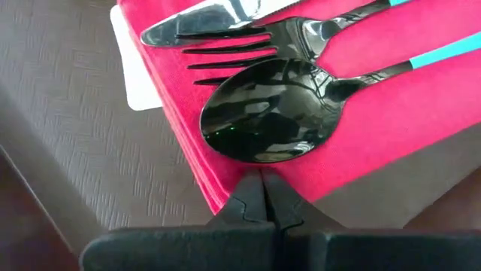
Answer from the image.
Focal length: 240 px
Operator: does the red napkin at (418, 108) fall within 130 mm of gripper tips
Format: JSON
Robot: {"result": true}
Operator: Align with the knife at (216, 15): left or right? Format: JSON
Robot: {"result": "left"}
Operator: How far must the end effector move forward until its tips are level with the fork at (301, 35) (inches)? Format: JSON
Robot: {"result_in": 0.8}
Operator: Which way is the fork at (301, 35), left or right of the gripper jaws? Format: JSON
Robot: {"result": "right"}
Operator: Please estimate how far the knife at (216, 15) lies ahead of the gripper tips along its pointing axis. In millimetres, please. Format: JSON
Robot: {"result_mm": 24}
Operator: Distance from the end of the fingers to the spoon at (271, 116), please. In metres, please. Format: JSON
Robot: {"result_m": 0.029}
